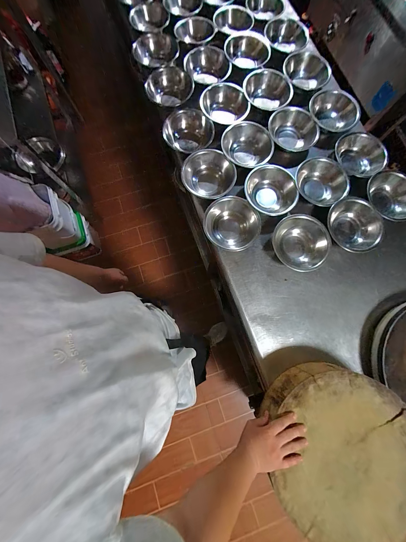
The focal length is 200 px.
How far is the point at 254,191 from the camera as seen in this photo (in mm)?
801

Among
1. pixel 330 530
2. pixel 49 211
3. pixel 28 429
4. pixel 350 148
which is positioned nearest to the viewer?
pixel 28 429

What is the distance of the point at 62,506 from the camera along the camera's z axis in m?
0.14

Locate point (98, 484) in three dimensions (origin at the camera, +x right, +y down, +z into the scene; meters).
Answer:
(-0.087, 0.176, 0.168)

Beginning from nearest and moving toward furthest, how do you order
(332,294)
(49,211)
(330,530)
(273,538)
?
1. (330,530)
2. (332,294)
3. (49,211)
4. (273,538)

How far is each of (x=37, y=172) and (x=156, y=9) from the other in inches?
40.78

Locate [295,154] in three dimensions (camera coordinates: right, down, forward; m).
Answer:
(0.389, -0.488, 0.850)

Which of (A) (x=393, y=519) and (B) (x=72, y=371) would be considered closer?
(B) (x=72, y=371)

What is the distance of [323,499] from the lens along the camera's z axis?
1.595ft

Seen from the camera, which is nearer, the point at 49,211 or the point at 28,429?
the point at 28,429

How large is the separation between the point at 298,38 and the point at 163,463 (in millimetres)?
2410

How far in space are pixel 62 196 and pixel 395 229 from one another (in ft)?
5.68

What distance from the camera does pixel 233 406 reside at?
4.434 feet

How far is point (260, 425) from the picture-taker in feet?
1.74

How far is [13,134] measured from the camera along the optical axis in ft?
3.33

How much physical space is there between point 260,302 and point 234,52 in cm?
112.5

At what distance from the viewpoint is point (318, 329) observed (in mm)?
679

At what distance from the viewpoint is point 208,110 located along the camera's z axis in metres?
0.89

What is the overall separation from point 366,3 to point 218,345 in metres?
2.51

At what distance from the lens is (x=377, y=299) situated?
705mm

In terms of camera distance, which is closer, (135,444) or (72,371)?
(72,371)

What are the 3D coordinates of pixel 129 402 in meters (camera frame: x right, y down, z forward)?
(-0.085, 0.151, 0.232)

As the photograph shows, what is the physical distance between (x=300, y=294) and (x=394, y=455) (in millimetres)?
455
